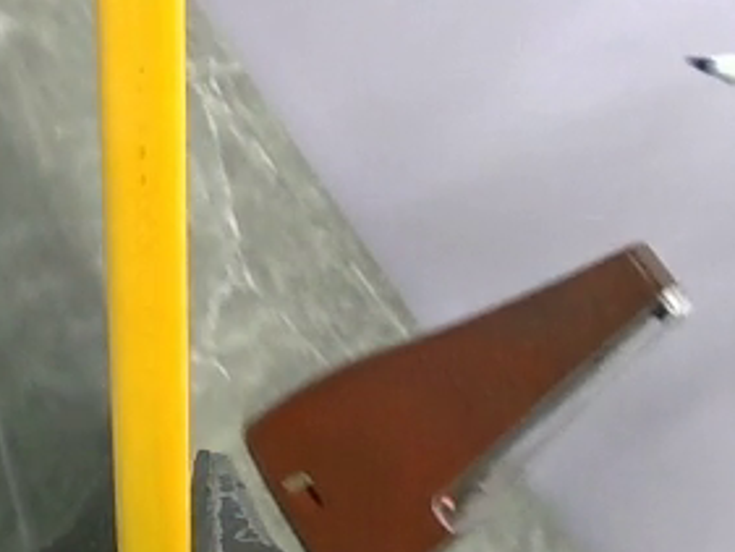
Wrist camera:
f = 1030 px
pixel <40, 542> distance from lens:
36.1 cm
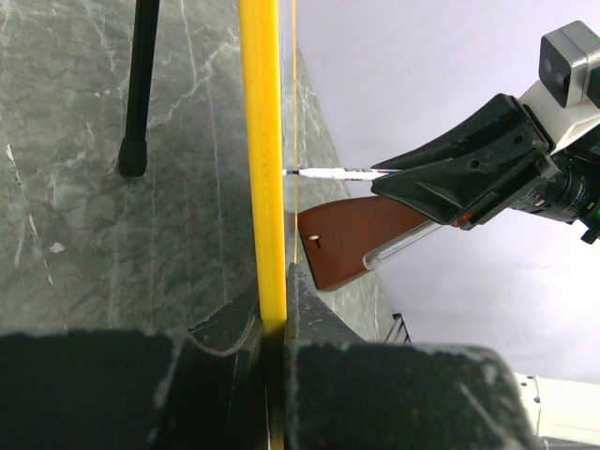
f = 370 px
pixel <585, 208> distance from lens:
32.4 cm
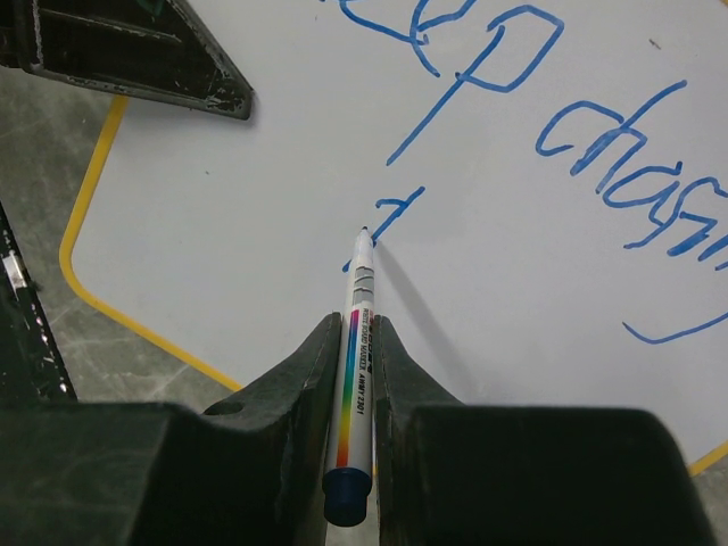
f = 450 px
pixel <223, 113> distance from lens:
18.9 cm
